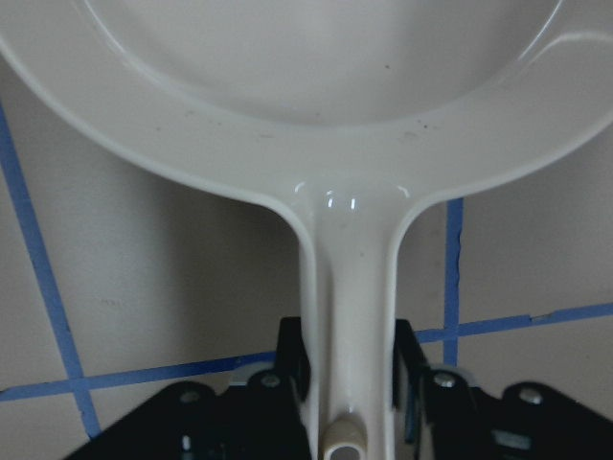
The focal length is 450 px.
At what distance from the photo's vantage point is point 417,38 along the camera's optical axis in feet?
0.61

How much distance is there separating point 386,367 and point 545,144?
9.0cm

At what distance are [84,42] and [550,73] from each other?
0.564 ft

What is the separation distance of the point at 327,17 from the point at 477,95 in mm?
69

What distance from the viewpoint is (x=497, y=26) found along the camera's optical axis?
18.1 cm

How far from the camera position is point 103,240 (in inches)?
9.93

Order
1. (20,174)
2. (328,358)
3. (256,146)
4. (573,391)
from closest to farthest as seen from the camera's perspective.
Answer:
(328,358), (256,146), (20,174), (573,391)

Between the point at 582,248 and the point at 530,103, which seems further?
the point at 582,248

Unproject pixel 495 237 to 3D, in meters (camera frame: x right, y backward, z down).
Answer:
(0.111, -0.275, 0.005)

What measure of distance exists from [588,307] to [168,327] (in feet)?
0.90

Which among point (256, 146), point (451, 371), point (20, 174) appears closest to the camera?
point (451, 371)

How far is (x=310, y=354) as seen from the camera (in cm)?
13.9

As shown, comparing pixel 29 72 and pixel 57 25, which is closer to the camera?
pixel 29 72

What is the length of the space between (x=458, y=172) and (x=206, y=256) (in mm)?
160

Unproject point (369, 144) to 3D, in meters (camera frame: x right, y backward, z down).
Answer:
(0.022, -0.176, -0.033)

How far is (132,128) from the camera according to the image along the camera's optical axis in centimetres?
14.5

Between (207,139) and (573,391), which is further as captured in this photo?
(573,391)

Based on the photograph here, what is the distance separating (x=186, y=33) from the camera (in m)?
0.18

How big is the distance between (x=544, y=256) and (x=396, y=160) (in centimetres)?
17.0

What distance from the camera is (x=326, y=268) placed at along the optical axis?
148 millimetres

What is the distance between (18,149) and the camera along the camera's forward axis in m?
0.23

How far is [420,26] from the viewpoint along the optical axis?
7.25 inches

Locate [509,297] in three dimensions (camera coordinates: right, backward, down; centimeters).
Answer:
(12.6, -29.1, 4.5)
